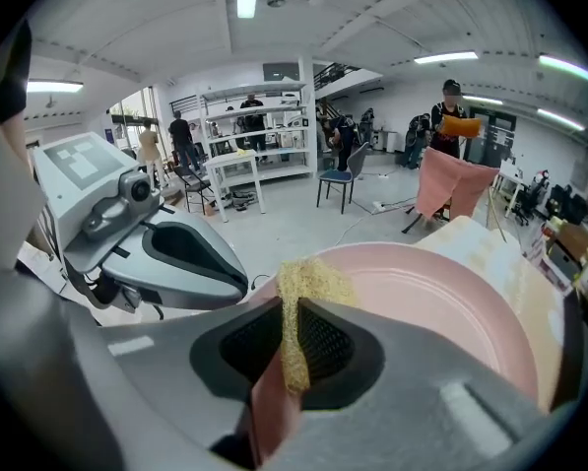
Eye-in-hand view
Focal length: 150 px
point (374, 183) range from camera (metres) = 2.45
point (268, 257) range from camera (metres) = 1.32
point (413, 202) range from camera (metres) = 1.84
